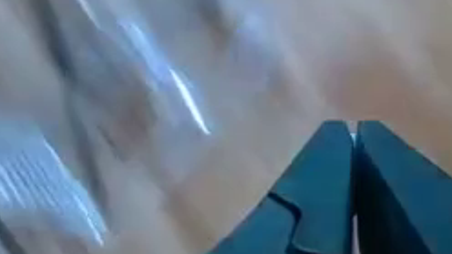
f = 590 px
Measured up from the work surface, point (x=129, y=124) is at 0.0 centimetres.
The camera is 24.5 centimetres above the work surface.
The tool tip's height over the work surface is 13.9 centimetres.
